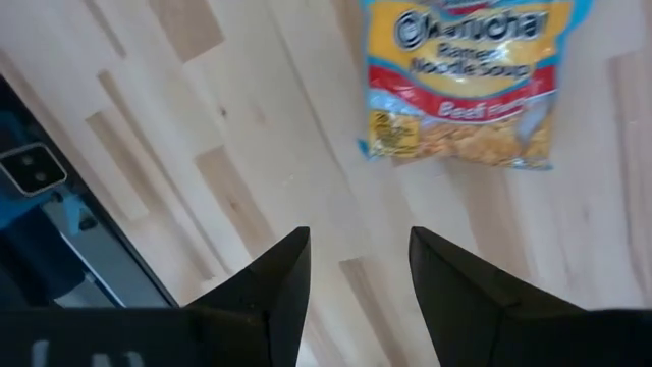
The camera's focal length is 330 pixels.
<question>whether pixel (249, 86) is farther from the viewer than pixel (425, 22)
Yes or no?</question>
<answer>Yes</answer>
<question>Which is farther out, pixel (85, 101) or pixel (525, 46)?</question>
<answer>pixel (85, 101)</answer>
<question>what is distance of pixel (117, 118) to the camera
Use cm. No need to be exact. Leave out the unit.</question>
<answer>31</answer>
<question>Where along the depth axis is pixel (206, 135), counting from the camera (cm)? No need to be exact. Leave out the unit.</question>
<answer>30</answer>
<question>Is pixel (442, 221) more distant from the camera than 16 centimetres? Yes or no?</question>
<answer>Yes</answer>
<question>What is the true 3D distance from pixel (425, 22) to pixel (85, 101) (cm)? No need to be exact. Leave out the unit.</question>
<answer>31</answer>
<question>What's the spatial distance between pixel (117, 118) and pixel (525, 46) (cm)? No need to be exact. Leave out the unit.</question>
<answer>33</answer>
